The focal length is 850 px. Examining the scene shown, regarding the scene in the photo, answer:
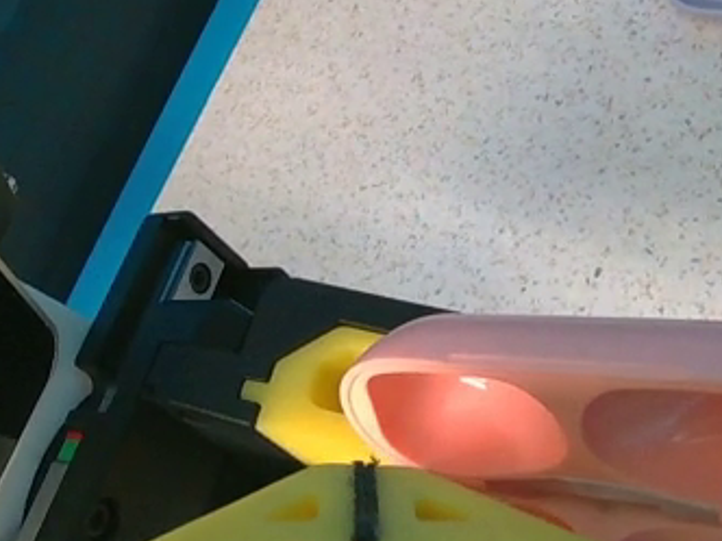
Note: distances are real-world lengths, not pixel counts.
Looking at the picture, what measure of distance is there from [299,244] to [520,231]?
0.17 meters

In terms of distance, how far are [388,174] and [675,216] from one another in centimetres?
19.0

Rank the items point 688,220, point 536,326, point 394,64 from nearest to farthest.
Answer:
1. point 536,326
2. point 688,220
3. point 394,64

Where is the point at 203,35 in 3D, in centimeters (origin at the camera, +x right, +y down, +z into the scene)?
(-14.3, -21.4, 75.8)

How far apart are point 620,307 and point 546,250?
0.05m

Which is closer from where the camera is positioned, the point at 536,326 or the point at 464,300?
the point at 536,326

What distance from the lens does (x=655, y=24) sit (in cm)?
44.4

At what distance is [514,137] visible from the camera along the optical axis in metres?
0.48

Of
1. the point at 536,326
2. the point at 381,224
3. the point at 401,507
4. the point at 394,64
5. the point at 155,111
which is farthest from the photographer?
the point at 155,111

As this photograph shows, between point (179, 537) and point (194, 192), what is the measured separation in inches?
23.94

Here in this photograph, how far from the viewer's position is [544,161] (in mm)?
462

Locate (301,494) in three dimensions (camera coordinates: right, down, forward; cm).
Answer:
(-0.6, 2.1, 8.4)

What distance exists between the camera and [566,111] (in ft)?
1.52

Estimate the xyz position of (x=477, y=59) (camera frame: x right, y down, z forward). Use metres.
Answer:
(0.072, -0.131, 0.518)

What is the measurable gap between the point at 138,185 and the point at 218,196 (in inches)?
5.26

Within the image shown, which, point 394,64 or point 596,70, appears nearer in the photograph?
point 596,70

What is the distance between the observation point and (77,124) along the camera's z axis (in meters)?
0.71

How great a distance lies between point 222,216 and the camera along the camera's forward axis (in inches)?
24.87

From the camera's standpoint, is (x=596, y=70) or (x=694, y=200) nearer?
(x=694, y=200)

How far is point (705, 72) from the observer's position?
417 millimetres

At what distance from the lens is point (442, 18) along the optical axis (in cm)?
55.1

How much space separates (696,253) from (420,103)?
0.21m

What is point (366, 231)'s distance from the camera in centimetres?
53.2
